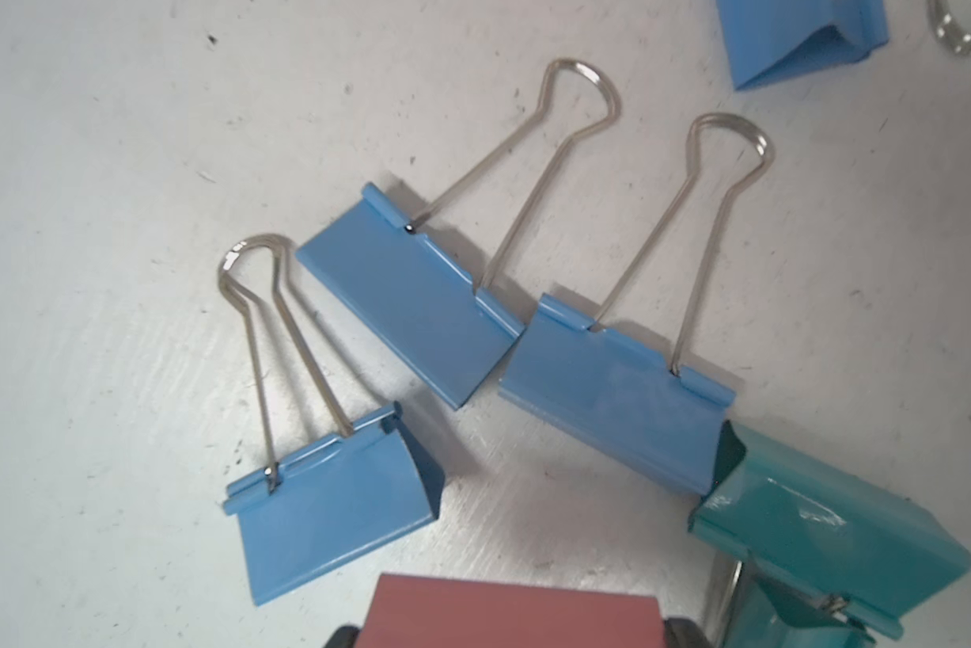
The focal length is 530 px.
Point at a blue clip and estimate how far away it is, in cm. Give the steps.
Pixel: (434, 310)
Edge pixels: (375, 333), (613, 86)
Apparent span = √((613 − 375)² + (333 − 86)²) = 343 px
Actual span ≈ 7.6 cm
Depth = focal length × actual span ÷ apparent span = 530 × 7.6 ÷ 343 = 11.7 cm
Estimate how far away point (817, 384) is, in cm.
12.3
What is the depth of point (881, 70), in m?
0.118
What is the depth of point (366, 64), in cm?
13.0
